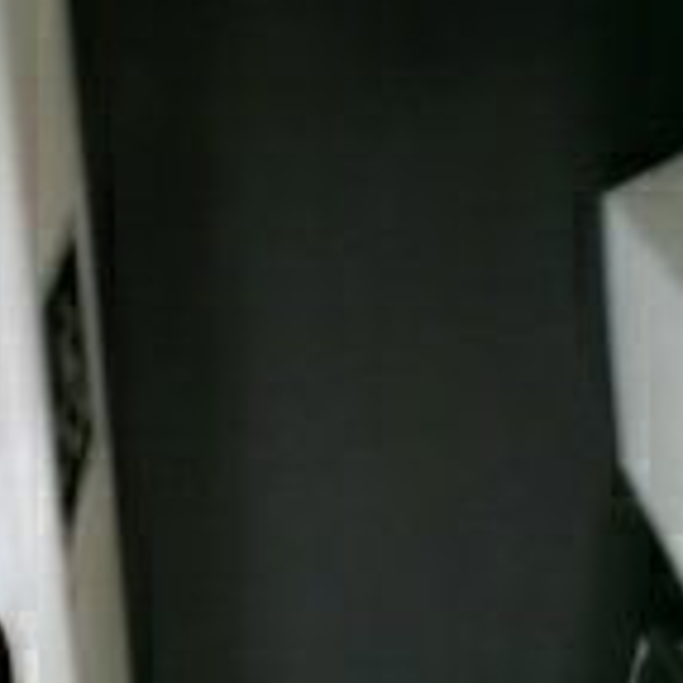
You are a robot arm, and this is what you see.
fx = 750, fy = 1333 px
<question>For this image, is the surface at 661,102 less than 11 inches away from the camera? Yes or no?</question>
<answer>Yes.</answer>
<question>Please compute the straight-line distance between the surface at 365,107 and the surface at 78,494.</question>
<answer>2.4 inches.</answer>
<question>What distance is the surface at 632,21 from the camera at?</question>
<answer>5.0 inches.</answer>
